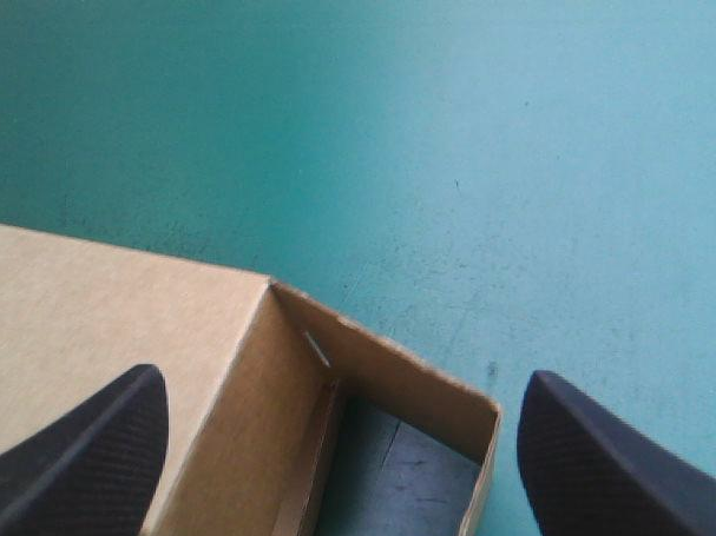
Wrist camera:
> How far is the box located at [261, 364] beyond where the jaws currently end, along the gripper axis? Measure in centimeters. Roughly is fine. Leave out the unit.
15
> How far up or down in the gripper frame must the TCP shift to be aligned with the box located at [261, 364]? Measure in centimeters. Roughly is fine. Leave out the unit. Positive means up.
-8
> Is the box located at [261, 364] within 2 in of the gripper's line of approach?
No.
